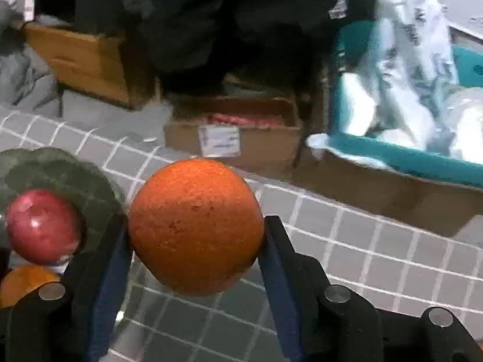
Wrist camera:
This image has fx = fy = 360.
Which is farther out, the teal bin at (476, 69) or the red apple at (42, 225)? The teal bin is the more distant one.
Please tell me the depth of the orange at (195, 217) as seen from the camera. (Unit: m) 0.099 m from the camera.
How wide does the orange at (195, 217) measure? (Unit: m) It's about 0.040 m across.
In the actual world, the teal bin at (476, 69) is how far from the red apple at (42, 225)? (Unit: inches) 28.8 in
